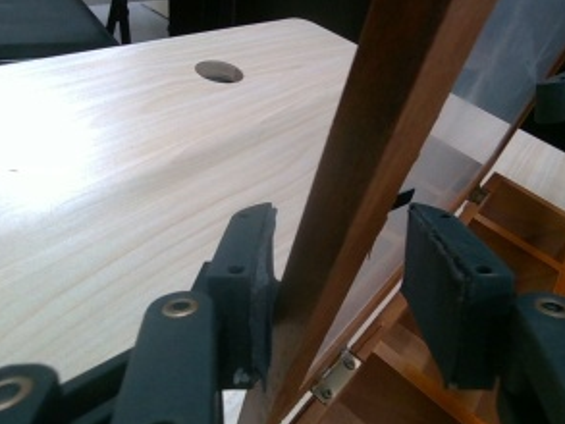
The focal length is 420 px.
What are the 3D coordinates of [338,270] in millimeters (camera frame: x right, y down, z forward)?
(10, 11, 76)

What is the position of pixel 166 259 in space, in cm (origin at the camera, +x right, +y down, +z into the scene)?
(-6.7, 2.8, 24.7)

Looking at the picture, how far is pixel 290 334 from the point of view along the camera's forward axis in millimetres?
85

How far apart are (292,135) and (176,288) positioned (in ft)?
0.631

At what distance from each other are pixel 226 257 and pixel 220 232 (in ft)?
0.633

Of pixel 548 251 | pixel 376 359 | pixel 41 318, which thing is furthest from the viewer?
pixel 548 251

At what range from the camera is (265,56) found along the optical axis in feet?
1.606

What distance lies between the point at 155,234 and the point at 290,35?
0.397 meters

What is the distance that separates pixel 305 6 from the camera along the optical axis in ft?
4.116

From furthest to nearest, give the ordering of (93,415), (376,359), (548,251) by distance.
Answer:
(548,251) → (376,359) → (93,415)

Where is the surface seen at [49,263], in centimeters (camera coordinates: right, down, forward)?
(-12.5, 2.7, 22.9)

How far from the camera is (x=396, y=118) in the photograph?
0.182 ft

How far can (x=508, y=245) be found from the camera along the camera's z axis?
0.246 meters

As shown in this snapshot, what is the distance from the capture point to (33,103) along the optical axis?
32.9 cm

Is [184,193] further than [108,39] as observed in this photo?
No

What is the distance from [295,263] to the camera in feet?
0.255

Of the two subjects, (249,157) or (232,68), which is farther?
(232,68)

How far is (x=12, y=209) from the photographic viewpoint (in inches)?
9.85

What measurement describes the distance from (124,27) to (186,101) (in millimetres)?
727

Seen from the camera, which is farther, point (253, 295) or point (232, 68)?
point (232, 68)

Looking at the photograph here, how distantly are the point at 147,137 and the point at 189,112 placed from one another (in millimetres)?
54

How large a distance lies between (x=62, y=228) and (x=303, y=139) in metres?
0.208

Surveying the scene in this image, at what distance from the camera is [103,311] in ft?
0.704
